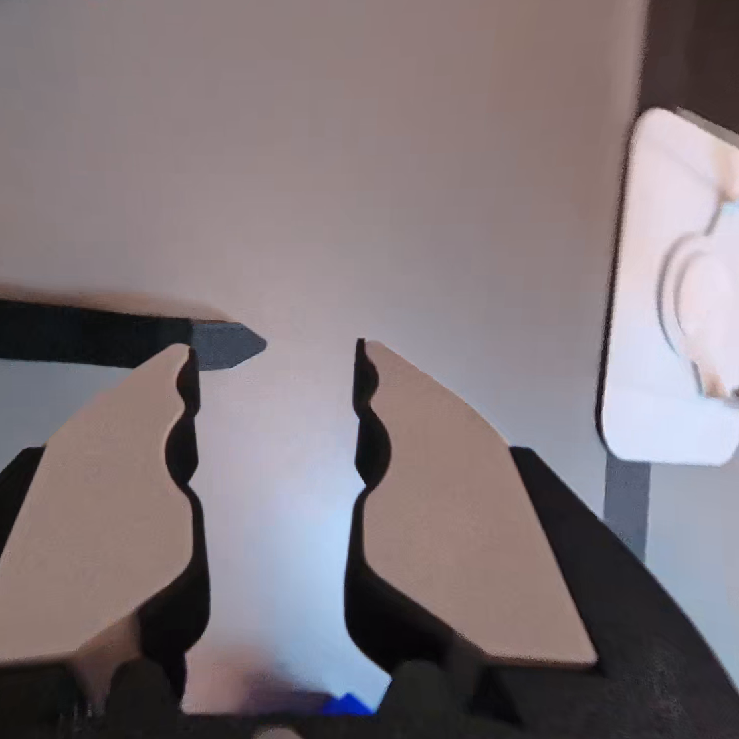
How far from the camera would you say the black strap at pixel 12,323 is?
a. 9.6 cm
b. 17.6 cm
b. 17.6 cm
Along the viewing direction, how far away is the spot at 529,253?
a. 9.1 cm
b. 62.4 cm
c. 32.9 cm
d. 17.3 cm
c. 32.9 cm
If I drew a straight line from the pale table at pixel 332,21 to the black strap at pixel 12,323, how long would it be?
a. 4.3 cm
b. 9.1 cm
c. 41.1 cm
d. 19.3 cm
d. 19.3 cm
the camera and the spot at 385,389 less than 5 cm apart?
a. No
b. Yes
a. No
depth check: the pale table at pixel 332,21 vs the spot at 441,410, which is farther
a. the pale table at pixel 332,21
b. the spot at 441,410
a. the pale table at pixel 332,21
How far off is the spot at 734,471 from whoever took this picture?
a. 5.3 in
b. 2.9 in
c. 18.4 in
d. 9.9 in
c. 18.4 in
